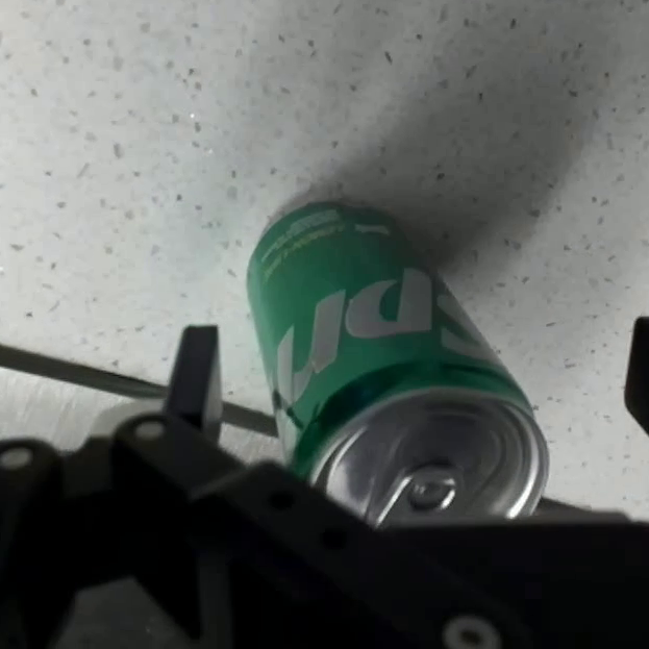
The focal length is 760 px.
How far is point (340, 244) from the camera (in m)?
0.208
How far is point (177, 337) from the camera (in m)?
0.257
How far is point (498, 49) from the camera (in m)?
0.232
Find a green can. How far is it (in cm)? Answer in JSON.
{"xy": [412, 437], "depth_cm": 16.3}
